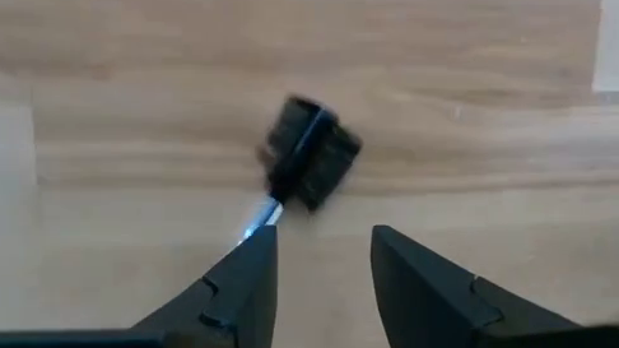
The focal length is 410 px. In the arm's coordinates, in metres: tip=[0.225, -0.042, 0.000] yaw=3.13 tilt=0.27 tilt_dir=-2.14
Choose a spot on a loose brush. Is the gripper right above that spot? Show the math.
Loose brush: at (303, 158)
Going straight down, the gripper lands at: (318, 223)
Error right in the image ~ -0.004 m
Error up in the image ~ 0.020 m
Image right, in the arm's axes = (cos(yaw), sin(yaw)) = (cos(3.13), sin(3.13)) = (-1.000, 0.012)
Image up, in the arm's axes = (-sin(yaw), cos(yaw)) = (-0.012, -1.000)
Move = error right * image right + error up * image up = -0.004 * (-1.000, 0.012) + 0.020 * (-0.012, -1.000) = (0.004, -0.020) m
New position = tip + move = (0.225, -0.042) + (0.004, -0.020) = (0.229, -0.062) m
Length of the move = sqrt(0.004**2 + (-0.020)**2) = 0.02040 m
Lined up (within 0.02 m)? 0.02040 >= 0.02, so no
